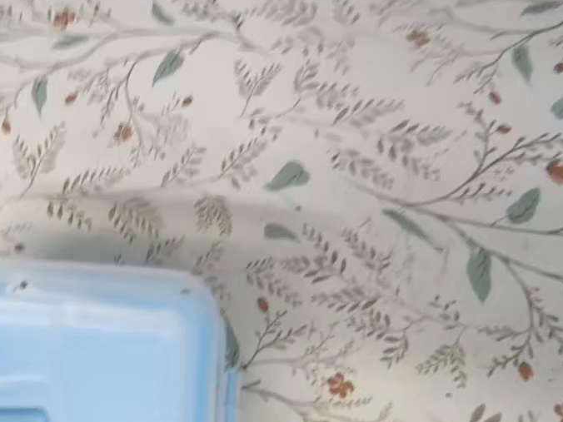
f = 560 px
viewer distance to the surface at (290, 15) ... 18 inches
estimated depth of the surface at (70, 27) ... 17 inches
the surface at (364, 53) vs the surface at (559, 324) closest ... the surface at (559, 324)
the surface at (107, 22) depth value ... 17 inches
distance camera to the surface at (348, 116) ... 17 inches
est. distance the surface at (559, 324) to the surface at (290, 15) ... 10 inches
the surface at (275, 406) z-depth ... 13 inches
